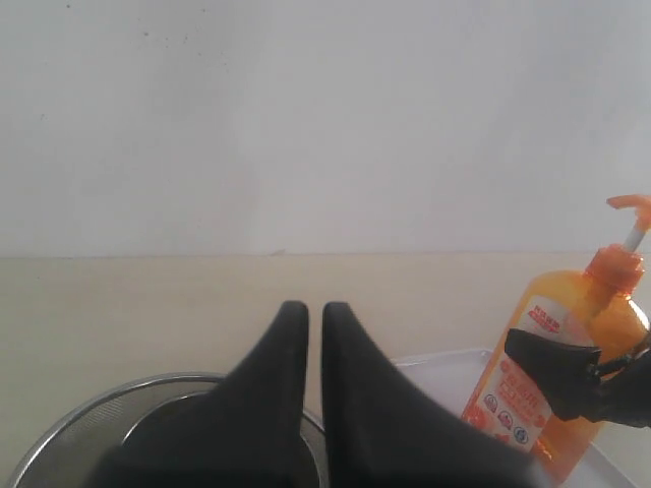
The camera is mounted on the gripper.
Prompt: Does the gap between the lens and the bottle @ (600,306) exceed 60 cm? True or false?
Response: false

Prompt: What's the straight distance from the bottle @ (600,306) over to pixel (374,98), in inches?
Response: roughly 15.5 in

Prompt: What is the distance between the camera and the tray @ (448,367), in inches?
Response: roughly 23.3 in

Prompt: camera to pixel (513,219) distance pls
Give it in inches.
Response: roughly 35.9 in

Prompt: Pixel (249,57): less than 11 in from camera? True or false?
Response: false

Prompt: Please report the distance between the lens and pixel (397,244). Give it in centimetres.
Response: roughly 82.6 cm

